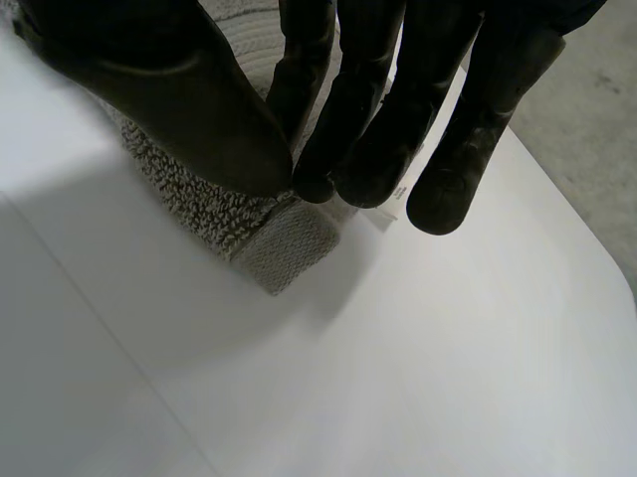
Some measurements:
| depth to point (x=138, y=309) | 4.5 in |
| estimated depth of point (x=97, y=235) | 4.6 in |
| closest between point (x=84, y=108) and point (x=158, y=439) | point (x=158, y=439) |
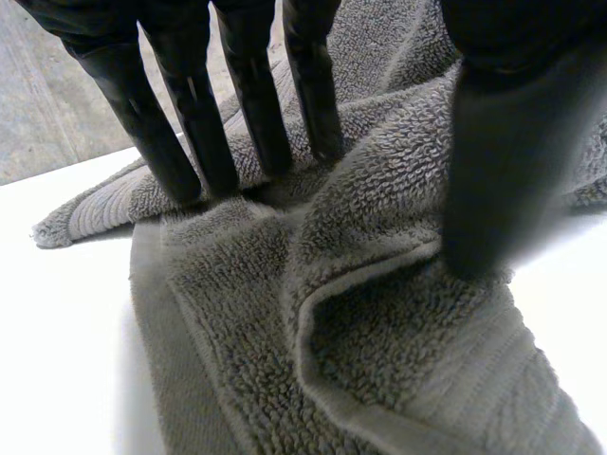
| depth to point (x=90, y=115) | 22.9 in |
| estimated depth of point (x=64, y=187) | 18.1 in |
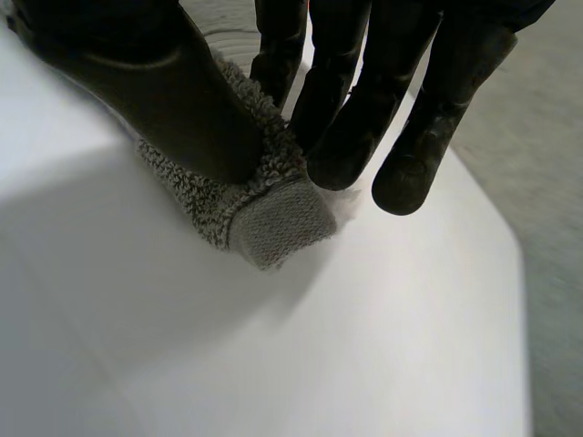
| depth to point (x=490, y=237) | 17.6 in |
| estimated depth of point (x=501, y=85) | 18.8 in |
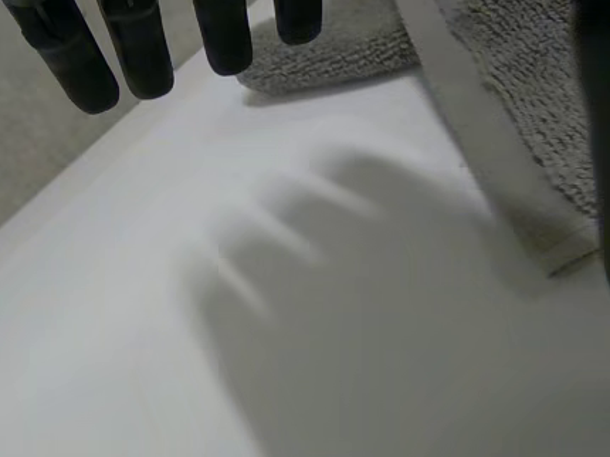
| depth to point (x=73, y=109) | 23.4 in |
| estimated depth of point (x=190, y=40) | 24.4 in |
